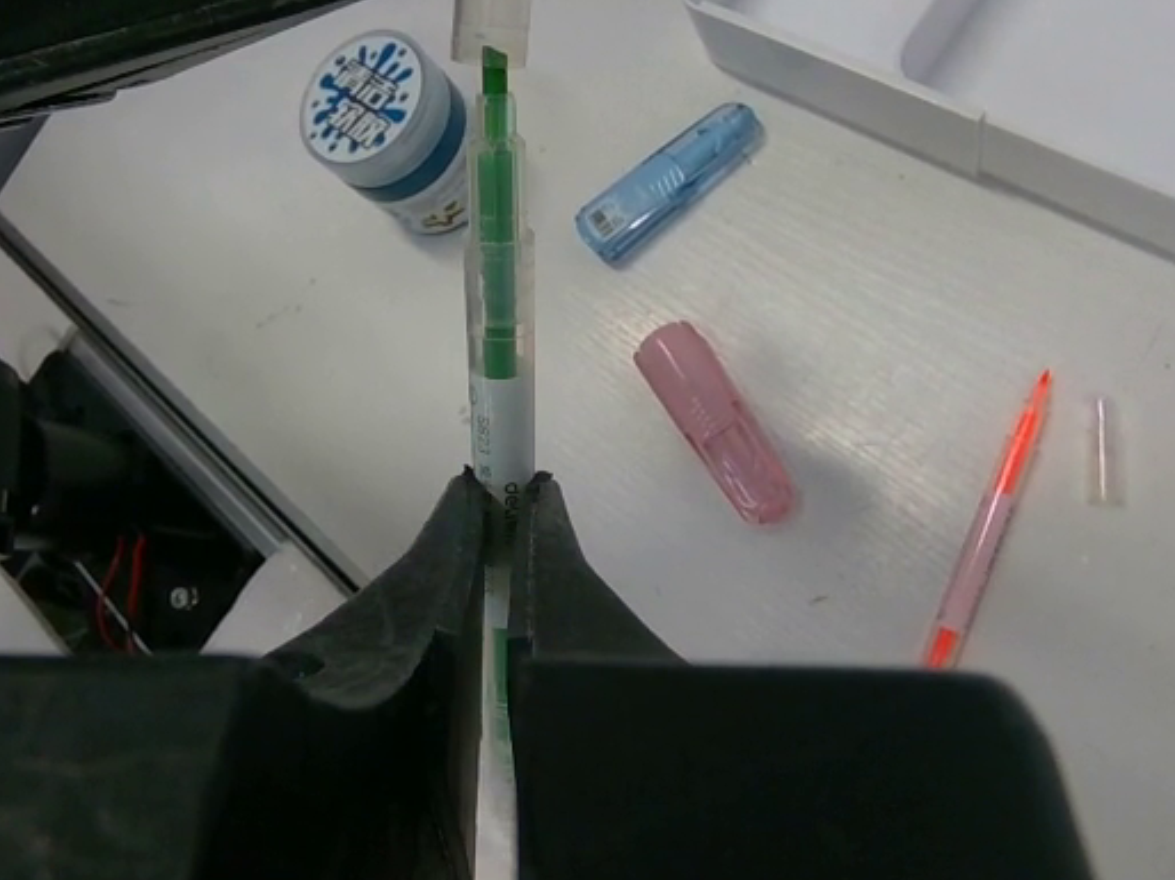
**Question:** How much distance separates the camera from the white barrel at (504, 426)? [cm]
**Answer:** 13.4 cm

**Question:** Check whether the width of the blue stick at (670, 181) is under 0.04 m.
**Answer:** yep

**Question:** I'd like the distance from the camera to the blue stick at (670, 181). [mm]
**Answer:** 366 mm

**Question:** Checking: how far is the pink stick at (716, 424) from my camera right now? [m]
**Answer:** 0.333 m

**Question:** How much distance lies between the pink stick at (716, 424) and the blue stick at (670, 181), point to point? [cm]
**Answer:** 10.3 cm

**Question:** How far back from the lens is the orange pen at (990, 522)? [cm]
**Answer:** 29.4 cm

